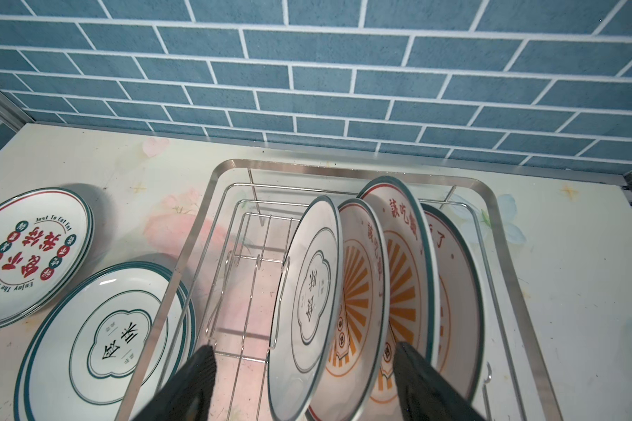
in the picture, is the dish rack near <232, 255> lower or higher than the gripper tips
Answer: higher
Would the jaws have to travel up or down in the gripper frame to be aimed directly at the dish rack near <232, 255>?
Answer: down
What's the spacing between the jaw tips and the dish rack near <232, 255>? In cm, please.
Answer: about 27.1cm
